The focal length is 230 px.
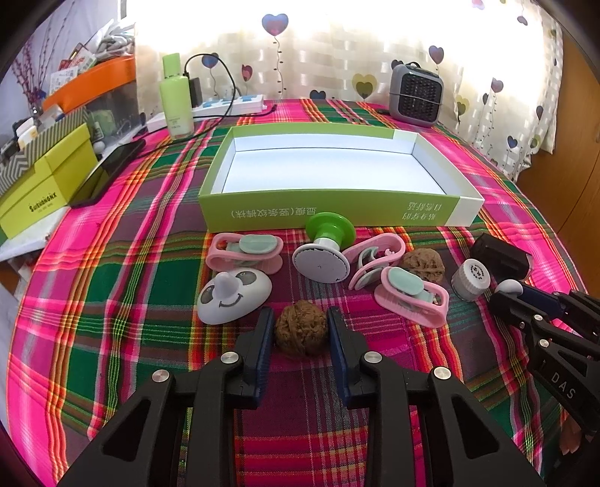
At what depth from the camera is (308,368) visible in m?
0.110

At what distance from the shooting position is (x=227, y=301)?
4.35 inches

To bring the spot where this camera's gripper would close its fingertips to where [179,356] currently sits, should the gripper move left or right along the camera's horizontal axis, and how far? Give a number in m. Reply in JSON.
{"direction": "left", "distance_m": 0.068}

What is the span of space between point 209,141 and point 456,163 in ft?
1.247

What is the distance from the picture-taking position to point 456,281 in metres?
0.136

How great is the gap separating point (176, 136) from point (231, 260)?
310 mm

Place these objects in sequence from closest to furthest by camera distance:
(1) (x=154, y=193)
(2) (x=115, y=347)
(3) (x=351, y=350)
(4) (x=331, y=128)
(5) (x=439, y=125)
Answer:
(3) (x=351, y=350), (2) (x=115, y=347), (1) (x=154, y=193), (4) (x=331, y=128), (5) (x=439, y=125)

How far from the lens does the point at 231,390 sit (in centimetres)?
6.4

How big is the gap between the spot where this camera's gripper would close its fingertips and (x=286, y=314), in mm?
25

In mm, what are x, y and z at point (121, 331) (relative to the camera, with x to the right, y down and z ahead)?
(-118, 51, 113)

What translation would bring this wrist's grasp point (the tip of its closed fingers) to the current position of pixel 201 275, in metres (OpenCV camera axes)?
(-0.066, -0.021, 0.015)

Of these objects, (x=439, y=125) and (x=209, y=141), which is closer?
(x=209, y=141)

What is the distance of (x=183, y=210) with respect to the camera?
0.187 m

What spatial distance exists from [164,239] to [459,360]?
0.231 meters

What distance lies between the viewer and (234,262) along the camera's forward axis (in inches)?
5.27

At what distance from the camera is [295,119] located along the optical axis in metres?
0.350

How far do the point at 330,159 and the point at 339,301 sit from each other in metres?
0.175

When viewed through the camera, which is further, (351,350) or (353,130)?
(353,130)

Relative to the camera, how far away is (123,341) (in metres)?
0.110

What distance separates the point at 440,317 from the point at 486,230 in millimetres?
144

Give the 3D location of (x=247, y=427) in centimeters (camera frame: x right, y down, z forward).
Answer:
(-2.6, 8.5, 8.8)

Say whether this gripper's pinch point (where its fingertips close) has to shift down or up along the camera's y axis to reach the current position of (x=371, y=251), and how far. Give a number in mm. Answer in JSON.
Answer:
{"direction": "up", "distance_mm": 37}

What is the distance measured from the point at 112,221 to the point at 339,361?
247mm

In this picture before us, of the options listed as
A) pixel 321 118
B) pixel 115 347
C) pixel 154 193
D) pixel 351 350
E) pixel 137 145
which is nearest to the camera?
pixel 351 350

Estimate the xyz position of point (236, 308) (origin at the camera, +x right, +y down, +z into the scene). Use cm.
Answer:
(-3.1, 2.7, 11.0)

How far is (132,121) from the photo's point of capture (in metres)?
0.406

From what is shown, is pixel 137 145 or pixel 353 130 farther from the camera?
pixel 137 145
